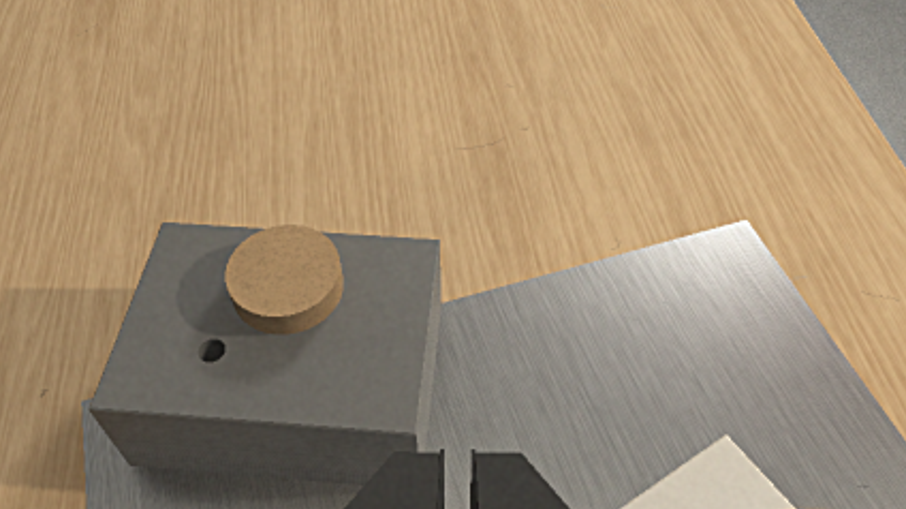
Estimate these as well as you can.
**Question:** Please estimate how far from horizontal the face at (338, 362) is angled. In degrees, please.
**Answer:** 0

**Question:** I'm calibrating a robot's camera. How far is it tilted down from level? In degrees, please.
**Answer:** 52

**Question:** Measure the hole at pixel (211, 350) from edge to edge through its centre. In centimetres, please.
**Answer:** 0.8

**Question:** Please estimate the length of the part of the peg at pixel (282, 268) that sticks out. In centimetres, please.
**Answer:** 0.9

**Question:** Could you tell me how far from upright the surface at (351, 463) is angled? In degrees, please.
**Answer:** 0

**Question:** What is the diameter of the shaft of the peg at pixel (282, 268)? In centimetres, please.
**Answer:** 3.3

